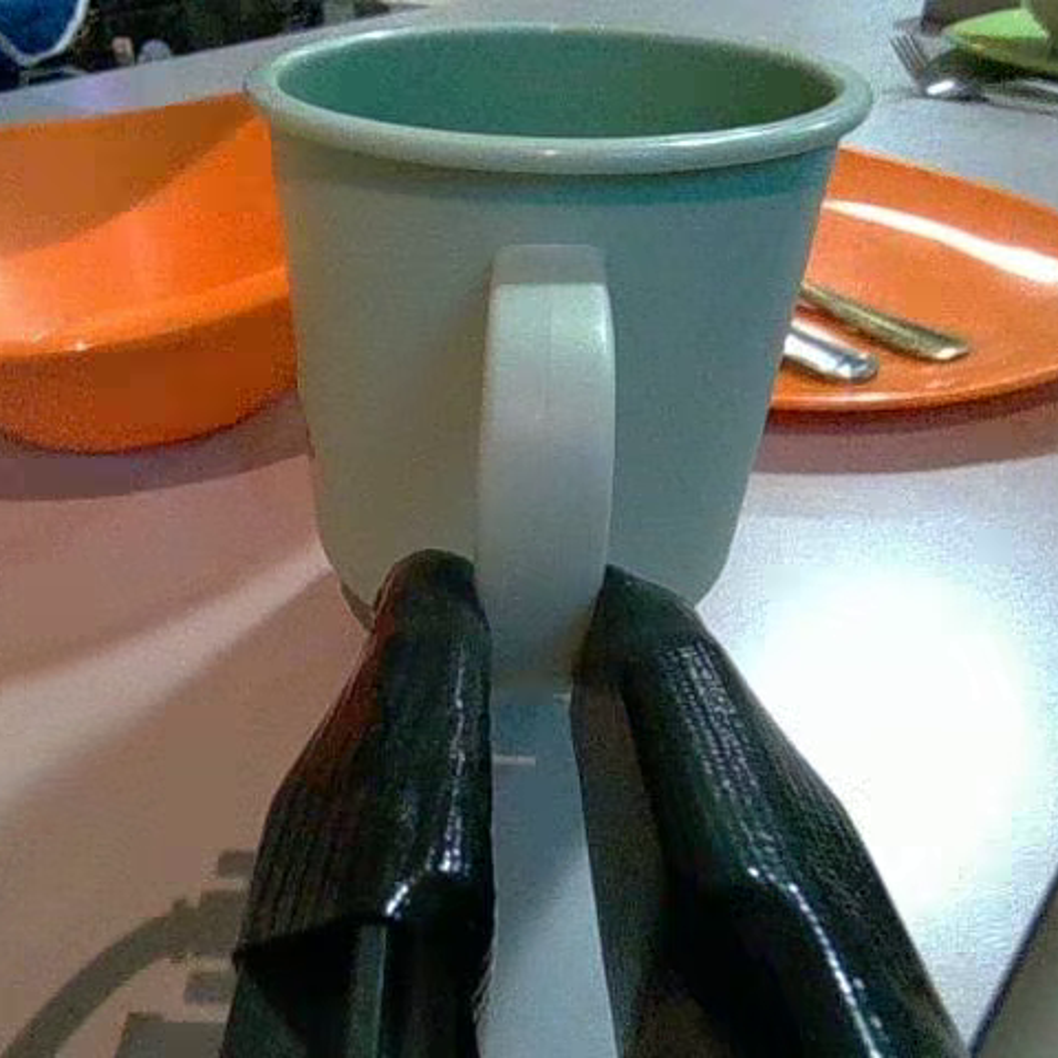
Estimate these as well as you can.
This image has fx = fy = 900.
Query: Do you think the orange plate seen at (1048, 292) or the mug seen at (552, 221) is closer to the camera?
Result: The mug
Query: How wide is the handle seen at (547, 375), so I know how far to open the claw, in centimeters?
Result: 1.2 cm
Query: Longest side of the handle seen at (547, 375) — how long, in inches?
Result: 1.9 in
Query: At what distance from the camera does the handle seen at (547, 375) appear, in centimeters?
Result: 8.6 cm
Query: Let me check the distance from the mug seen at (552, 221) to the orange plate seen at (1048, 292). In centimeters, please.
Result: 23.6 cm
